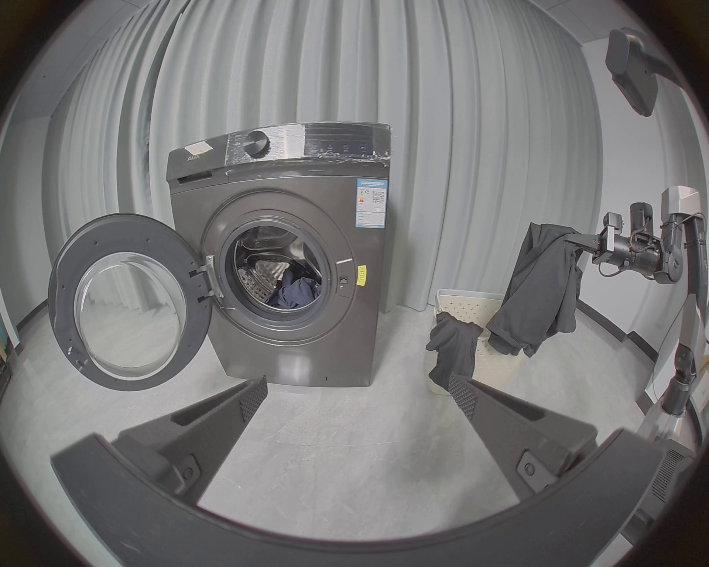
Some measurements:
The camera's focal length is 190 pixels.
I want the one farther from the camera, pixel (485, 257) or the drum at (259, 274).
pixel (485, 257)

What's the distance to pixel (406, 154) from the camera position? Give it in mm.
808 millimetres

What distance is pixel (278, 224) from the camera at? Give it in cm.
42.8 centimetres

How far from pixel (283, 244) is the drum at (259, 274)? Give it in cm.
19.5 centimetres

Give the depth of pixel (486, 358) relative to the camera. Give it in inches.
21.0 inches

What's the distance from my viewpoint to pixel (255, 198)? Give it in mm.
408 millimetres

